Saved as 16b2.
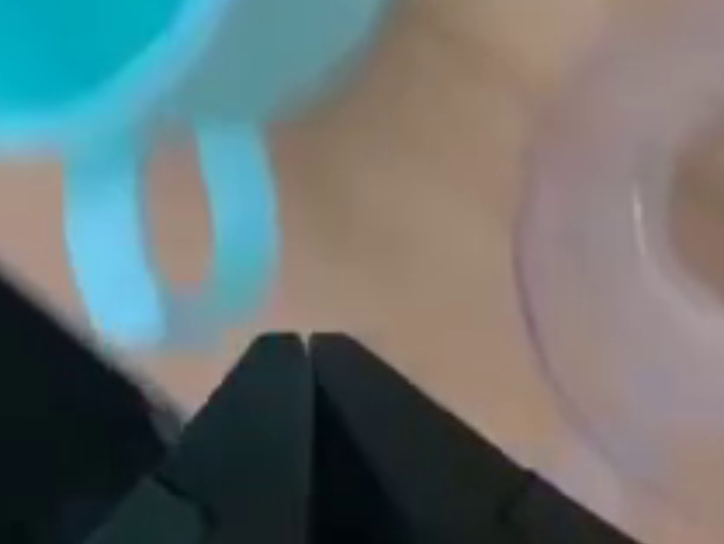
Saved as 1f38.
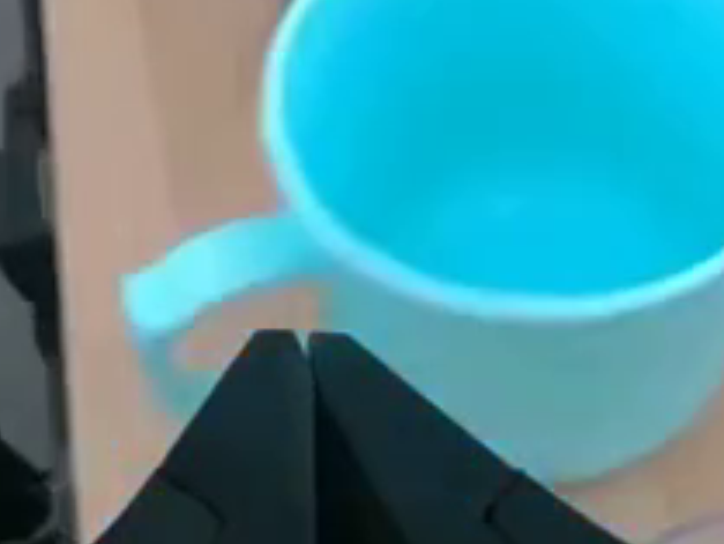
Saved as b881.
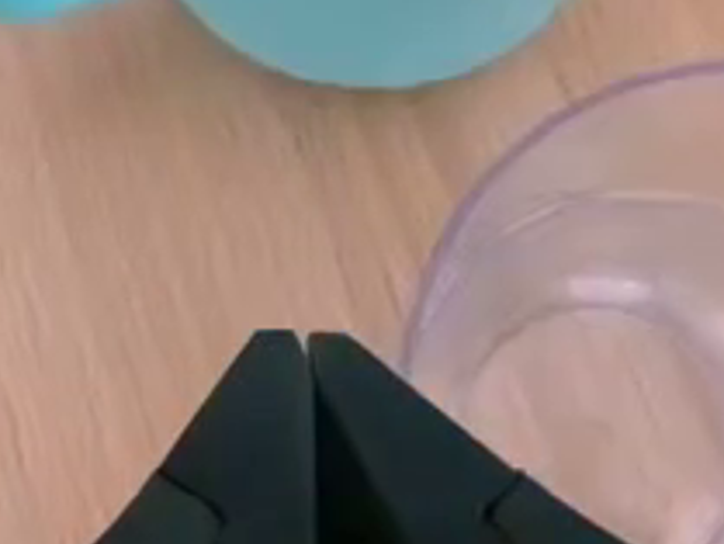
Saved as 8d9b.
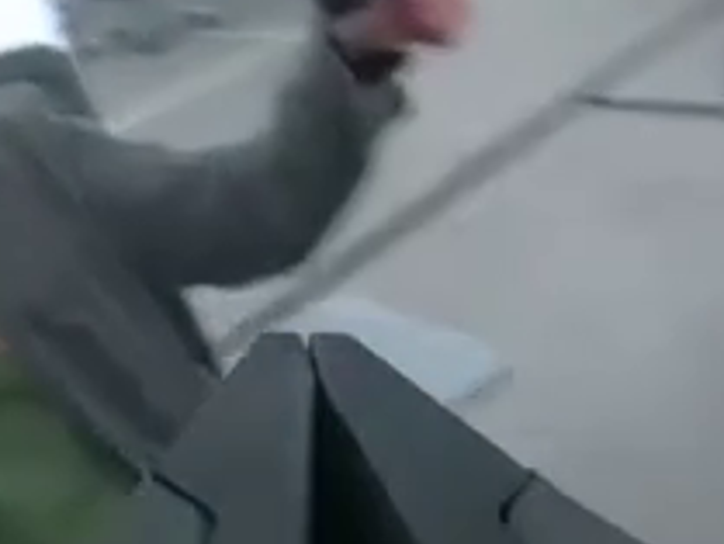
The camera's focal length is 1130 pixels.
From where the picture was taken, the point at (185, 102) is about 449.9cm away.
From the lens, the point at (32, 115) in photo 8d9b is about 79.4cm away.
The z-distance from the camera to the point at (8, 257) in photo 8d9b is 76.7cm.
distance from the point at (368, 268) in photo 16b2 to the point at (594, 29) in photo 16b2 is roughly 6.5cm
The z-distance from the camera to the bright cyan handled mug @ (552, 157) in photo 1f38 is 24.4cm.
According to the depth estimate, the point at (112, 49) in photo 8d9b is 544.5cm from the camera.
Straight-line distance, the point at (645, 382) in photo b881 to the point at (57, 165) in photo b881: 10.8cm.
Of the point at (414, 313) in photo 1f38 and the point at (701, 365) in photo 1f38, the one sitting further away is the point at (701, 365) in photo 1f38.
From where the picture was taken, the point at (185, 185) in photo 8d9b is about 83.0cm away.
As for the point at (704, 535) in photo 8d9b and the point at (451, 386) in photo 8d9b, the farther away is the point at (704, 535) in photo 8d9b.
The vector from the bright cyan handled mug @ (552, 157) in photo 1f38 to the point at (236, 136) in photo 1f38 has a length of 8.8cm.
